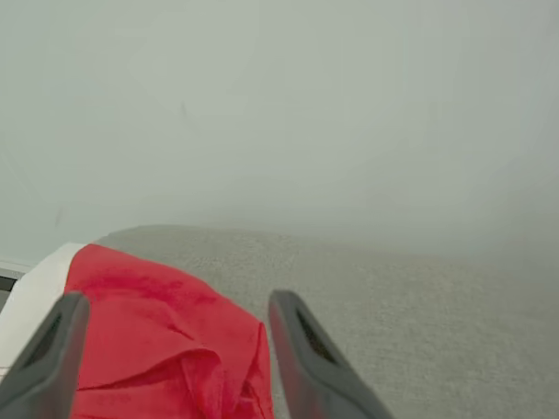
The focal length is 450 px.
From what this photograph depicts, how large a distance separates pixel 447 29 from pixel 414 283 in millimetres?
263

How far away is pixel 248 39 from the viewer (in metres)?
0.49

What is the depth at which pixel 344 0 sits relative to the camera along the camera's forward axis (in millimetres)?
462

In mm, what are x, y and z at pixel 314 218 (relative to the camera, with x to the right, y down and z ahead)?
(41, 12, 584)

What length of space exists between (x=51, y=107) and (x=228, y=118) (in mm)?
235

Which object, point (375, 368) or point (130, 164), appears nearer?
point (375, 368)

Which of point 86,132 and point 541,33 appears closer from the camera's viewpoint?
point 541,33

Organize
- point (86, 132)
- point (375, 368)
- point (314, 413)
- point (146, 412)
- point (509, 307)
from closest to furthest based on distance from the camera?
point (314, 413) < point (146, 412) < point (375, 368) < point (509, 307) < point (86, 132)

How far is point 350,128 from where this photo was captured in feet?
1.71

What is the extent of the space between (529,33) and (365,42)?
0.438ft

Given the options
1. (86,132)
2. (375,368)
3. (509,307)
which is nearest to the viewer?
(375,368)

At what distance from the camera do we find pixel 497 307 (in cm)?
30.1

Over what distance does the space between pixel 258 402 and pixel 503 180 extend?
1.329ft

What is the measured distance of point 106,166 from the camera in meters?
0.59

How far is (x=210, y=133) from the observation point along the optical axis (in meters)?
0.54

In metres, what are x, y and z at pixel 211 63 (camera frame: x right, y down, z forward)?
(-0.073, -0.156, 0.503)

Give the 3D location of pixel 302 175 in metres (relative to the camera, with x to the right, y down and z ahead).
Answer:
(0.024, -0.038, 0.557)

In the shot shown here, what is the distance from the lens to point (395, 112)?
50.8 cm

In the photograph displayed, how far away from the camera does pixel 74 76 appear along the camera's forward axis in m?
0.53

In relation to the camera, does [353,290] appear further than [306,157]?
No

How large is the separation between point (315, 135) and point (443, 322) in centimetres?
29.4

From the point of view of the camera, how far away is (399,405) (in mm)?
228

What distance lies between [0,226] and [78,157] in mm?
232
